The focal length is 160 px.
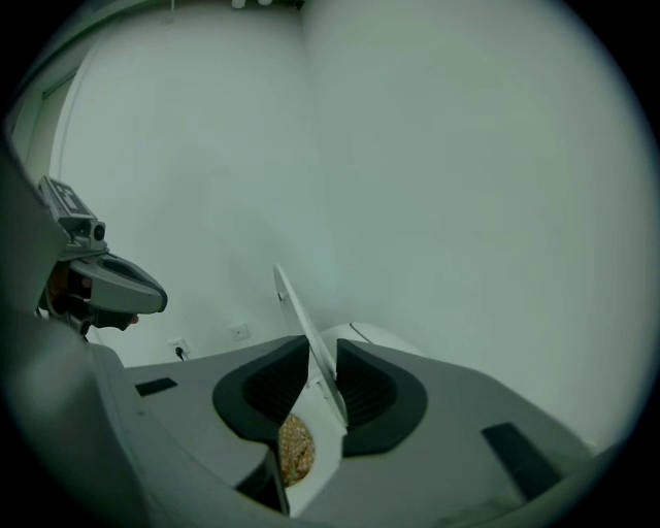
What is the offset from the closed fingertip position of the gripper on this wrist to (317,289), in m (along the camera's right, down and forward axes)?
(-0.057, 0.091, 0.720)

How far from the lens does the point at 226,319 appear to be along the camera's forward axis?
62.2 cm

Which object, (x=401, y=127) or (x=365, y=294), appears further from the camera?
(x=365, y=294)

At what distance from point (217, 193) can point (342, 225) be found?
1.779 ft

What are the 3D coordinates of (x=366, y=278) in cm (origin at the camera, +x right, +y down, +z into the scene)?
(15.4, 6.8, 62.9)

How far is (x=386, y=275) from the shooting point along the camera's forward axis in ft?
1.73

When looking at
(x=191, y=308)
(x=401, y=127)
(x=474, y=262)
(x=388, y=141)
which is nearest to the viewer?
(x=474, y=262)

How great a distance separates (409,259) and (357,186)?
327 millimetres

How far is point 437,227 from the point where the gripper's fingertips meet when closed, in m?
0.38

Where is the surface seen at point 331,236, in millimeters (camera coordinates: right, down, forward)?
(12, -133, 795)

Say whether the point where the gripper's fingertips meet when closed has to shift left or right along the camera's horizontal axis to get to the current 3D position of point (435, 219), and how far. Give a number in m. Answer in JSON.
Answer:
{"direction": "right", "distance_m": 0.268}

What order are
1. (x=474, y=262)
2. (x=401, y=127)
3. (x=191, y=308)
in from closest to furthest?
1. (x=474, y=262)
2. (x=401, y=127)
3. (x=191, y=308)

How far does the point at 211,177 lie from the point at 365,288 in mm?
771

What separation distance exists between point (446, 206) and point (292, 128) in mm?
721

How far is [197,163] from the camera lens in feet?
1.42

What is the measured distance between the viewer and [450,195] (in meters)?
0.28

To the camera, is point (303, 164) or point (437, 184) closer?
point (437, 184)

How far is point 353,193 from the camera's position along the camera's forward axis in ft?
1.88

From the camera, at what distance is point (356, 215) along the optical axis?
591 mm

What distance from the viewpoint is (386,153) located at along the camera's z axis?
395mm

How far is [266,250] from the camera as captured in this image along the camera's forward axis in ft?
2.17

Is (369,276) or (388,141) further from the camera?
(369,276)

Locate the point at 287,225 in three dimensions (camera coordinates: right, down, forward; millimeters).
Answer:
(-190, -169, 683)

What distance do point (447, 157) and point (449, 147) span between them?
0.02 meters

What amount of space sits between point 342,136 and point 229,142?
46.1cm

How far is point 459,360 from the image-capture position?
12.50 inches

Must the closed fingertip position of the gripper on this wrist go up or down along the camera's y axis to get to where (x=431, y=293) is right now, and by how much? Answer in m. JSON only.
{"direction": "down", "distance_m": 0.033}
